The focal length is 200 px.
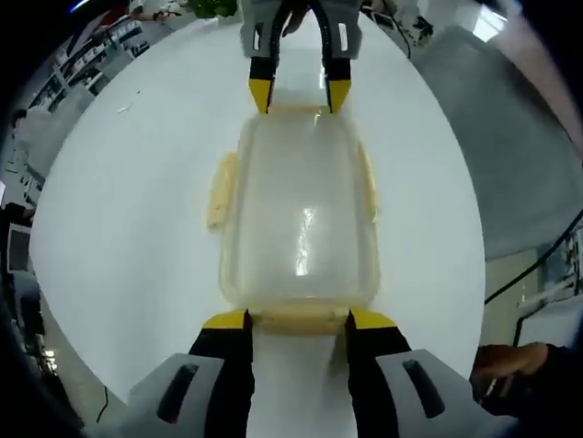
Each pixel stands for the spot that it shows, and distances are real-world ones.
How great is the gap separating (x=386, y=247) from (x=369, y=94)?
19.9 centimetres

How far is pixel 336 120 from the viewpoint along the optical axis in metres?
0.180

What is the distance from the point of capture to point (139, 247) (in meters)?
0.144

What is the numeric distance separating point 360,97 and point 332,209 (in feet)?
0.537

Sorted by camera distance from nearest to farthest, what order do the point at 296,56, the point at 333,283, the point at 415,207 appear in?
the point at 333,283 → the point at 415,207 → the point at 296,56

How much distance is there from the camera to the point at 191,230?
14.8cm

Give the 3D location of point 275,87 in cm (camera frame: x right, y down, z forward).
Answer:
(-2.2, -16.7, 20.9)

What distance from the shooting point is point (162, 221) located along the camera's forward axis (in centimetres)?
15.2

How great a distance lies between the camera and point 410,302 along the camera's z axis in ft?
0.400

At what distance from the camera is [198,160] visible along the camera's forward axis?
0.564 feet

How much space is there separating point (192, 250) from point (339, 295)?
11.7cm

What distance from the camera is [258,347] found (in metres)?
0.116

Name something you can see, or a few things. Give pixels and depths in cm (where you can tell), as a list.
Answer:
- round white table (125, 228)
- pale yellow end latch (302, 318): 10.5 cm
- clear plastic container (300, 210)

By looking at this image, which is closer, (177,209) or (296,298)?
(296,298)

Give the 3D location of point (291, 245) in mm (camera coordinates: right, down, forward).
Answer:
(0, 18, 137)

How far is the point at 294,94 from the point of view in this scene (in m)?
0.202

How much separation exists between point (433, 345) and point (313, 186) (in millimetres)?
175

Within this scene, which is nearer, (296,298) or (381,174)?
(296,298)
